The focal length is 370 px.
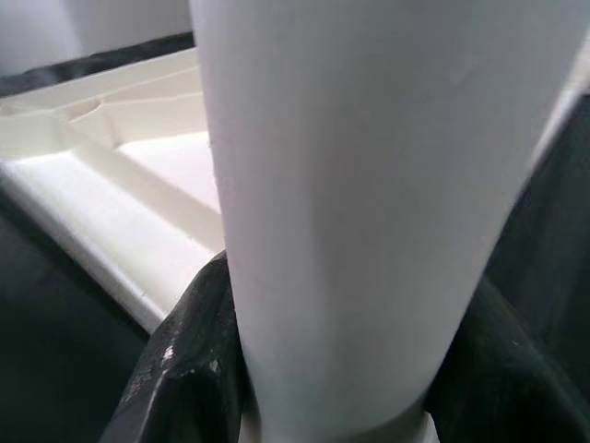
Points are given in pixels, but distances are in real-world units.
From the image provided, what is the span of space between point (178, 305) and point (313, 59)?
4.6 cm

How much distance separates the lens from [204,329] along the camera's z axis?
5.9 centimetres

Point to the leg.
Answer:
[359, 185]

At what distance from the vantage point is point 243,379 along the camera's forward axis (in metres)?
0.064

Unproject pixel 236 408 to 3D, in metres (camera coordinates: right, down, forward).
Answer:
(-0.010, 0.032, 0.061)

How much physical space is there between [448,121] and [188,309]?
0.049m

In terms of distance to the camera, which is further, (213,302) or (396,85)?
(213,302)

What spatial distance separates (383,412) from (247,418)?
0.99 inches

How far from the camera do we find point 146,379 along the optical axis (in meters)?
0.056

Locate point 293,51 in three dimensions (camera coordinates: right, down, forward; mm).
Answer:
(0, -19, 43)

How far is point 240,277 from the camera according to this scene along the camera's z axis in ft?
0.185

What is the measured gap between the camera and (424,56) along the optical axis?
41 mm

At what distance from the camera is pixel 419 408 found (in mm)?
63

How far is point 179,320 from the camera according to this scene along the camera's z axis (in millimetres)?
61

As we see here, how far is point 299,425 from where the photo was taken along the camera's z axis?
0.200 feet
